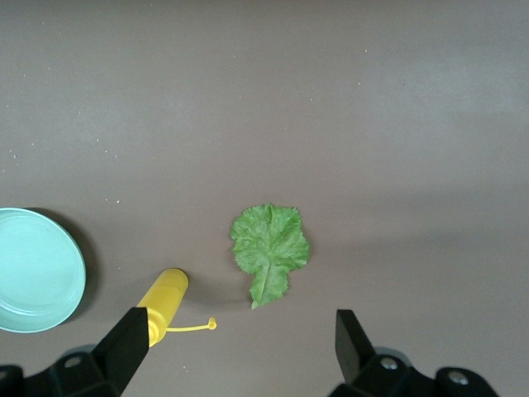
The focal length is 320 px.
Which is closer to the camera if you compare the leaf at (x=270, y=247) and the yellow squeeze bottle at (x=162, y=299)?

yellow squeeze bottle

How much is the width of the leaf at (x=270, y=247) (metres)? Digits only.

0.112

depth from camera for the mint-green plate at (x=43, y=276)
I need it in metres. Digits only.

0.500

If you stretched a string from the yellow squeeze bottle at (x=162, y=299) straight to the leaf at (x=270, y=247), how long would it be (metres)? Digits only.

0.173

